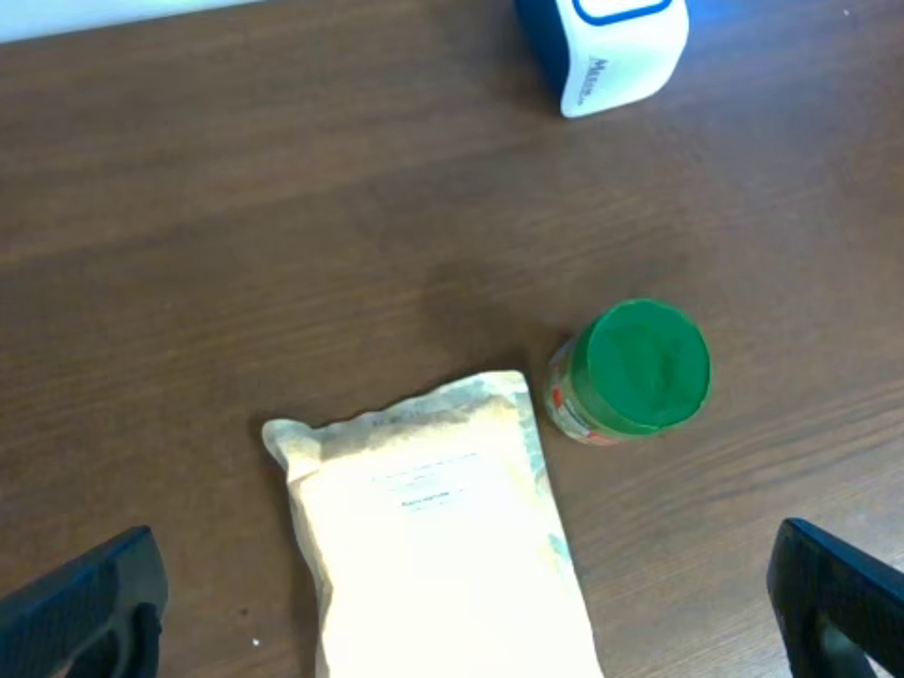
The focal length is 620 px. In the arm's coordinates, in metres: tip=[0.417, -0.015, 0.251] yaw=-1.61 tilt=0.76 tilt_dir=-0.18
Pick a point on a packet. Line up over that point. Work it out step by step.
Packet: pixel (425, 512)
Spot straight below the gripper: (407, 535)
Error right in the image ≈ 0.009 m
Error up in the image ≈ 0.011 m
Image right, in the arm's axes = (cos(yaw), sin(yaw)) = (cos(-1.61), sin(-1.61)) = (-0.039, -0.999)
Image up, in the arm's axes = (-sin(yaw), cos(yaw)) = (0.999, -0.039)
Move = error right * image right + error up * image up = 0.009 * (-0.039, -0.999) + 0.011 * (0.999, -0.039) = (0.011, -0.009) m
Target = tip + move = (0.417, -0.015) + (0.011, -0.009) = (0.428, -0.024) m
Length of the move = sqrt(0.011^2 + (-0.009)^2) = 0.014 m
Lined up before the move (within 0.02 m)? 0.014 < 0.02, so yes
